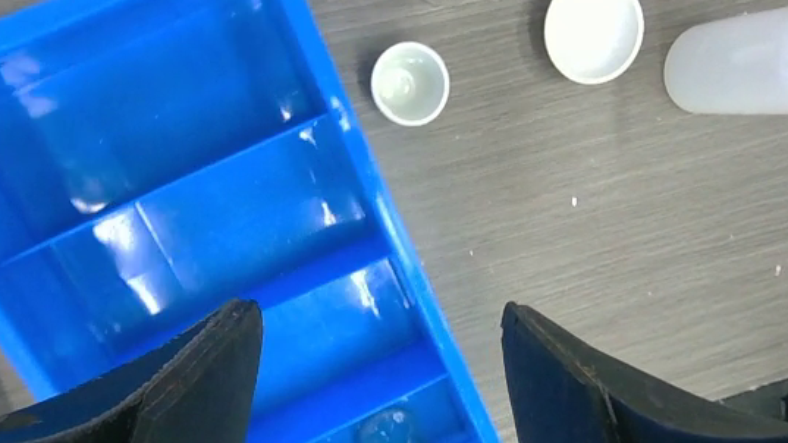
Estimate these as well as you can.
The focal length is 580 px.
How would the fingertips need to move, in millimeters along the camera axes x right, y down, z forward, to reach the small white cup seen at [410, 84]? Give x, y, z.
(13, -112, 197)
